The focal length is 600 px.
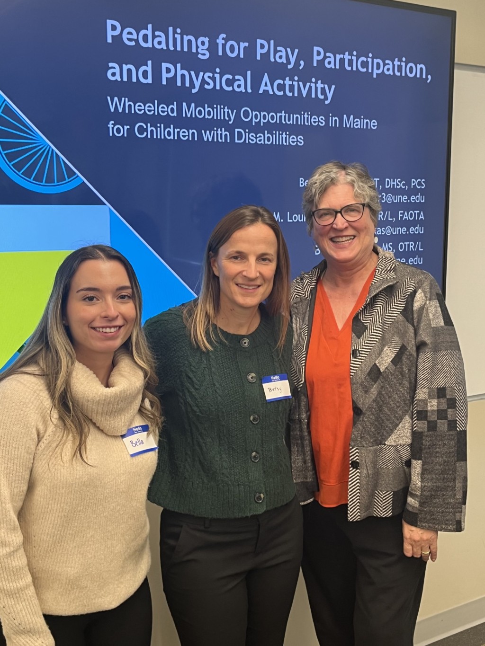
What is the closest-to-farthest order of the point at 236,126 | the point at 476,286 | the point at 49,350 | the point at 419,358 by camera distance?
the point at 49,350 → the point at 419,358 → the point at 236,126 → the point at 476,286

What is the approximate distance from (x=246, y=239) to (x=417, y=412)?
2.30 feet

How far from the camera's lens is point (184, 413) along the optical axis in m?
1.59

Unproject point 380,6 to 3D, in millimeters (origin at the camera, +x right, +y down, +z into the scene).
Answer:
(541, -1241, 2334)

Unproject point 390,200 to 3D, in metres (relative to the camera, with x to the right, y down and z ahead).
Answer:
(0.63, -0.51, 2.51)

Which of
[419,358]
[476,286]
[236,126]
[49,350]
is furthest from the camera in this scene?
[476,286]

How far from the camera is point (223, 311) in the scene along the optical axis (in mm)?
1642

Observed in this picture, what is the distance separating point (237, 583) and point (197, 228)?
117 centimetres

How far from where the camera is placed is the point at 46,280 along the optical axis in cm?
187

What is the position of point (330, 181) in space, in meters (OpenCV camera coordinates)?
(0.25, -0.41, 1.73)

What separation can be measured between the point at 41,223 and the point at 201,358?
0.70 m

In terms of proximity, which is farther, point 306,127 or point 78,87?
point 306,127

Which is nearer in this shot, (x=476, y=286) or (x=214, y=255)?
(x=214, y=255)

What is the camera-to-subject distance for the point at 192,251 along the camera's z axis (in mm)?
2117

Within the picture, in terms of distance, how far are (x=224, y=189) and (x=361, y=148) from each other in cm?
64

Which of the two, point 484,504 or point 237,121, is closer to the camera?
point 237,121

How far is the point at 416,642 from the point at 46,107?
2.89m

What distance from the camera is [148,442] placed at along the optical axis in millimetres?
1503

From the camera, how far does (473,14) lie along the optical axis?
2.63 meters

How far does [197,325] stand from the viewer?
63.4 inches

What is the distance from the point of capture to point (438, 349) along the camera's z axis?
169 centimetres

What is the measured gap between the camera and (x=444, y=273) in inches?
105

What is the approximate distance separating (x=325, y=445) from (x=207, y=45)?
1393 mm
